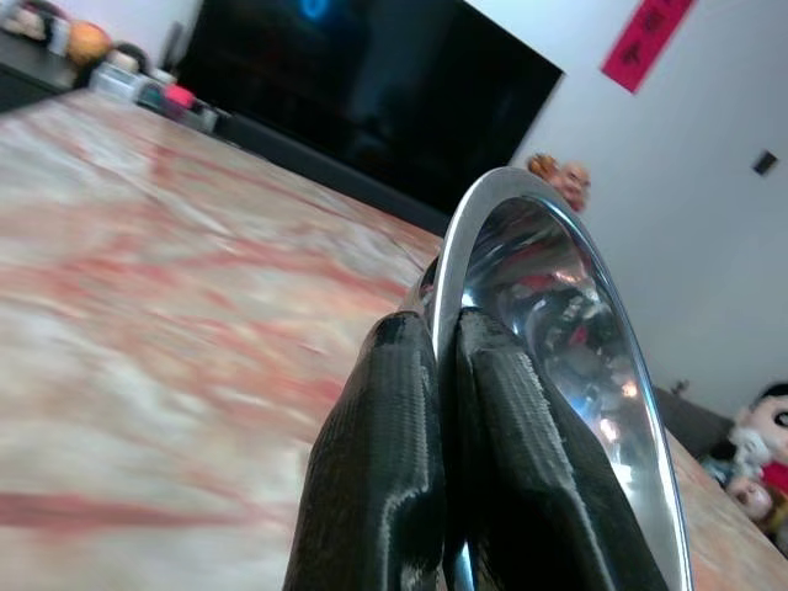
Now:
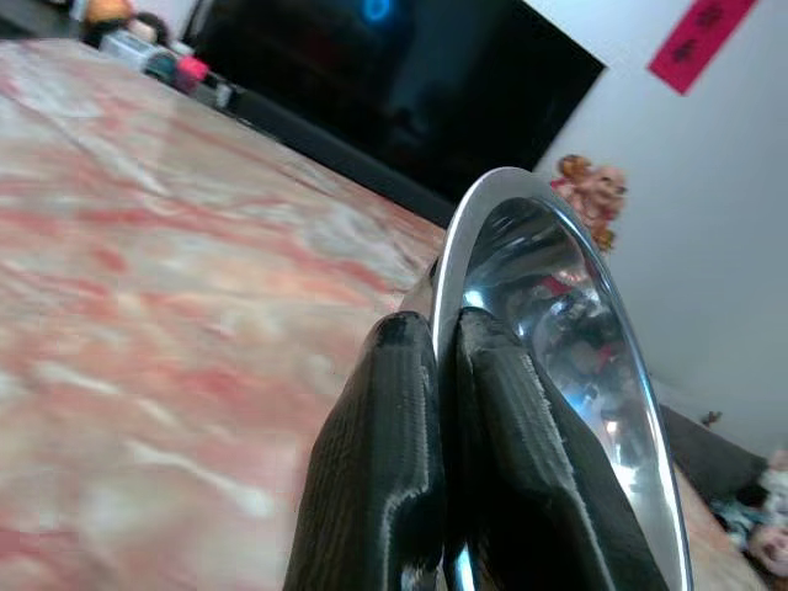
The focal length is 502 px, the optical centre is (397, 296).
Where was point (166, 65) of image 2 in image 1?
[154, 95]
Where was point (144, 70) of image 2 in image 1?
[136, 102]
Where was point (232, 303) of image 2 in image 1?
[310, 323]
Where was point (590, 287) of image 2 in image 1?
moved
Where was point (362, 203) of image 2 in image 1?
[369, 220]
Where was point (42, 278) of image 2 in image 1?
[182, 318]
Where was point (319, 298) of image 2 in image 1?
[367, 312]
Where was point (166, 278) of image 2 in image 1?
[259, 308]
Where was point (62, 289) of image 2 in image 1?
[198, 325]
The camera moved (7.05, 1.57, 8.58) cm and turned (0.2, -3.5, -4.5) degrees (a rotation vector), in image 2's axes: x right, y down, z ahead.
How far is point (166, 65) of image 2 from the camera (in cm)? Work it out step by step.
Match in image 1: (154, 95)
Lens distortion: small
With the camera's turn undone = (154, 95) rotated by (-0.2, 3.5, 4.5) degrees = (207, 85)
Parallax in x = 207 - 166 = 41 px
Pixels from centre = 207 - 397 = -190 px
Depth = (focal length · move right - pixels from centre · move ahead) / parallax = (502 · 7.05 - (-190) · 8.58) / 41 = (3539.1 - (-1630.2)) / 41 = 5169.3 / 41 = 126.1 cm
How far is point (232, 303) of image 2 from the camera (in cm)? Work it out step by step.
Match in image 1: (310, 323)
Lens distortion: small
With the camera's turn undone = (310, 323) rotated by (-0.2, 3.5, 4.5) degrees = (339, 319)
Parallax in x = 339 - 232 = 107 px
Pixels from centre = 339 - 397 = -58 px
Depth = (focal length · move right - pixels from centre · move ahead) / parallax = (502 · 7.05 - (-58) · 8.58) / 107 = (3539.1 - (-497.64)) / 107 = 4036.74 / 107 = 37.7 cm
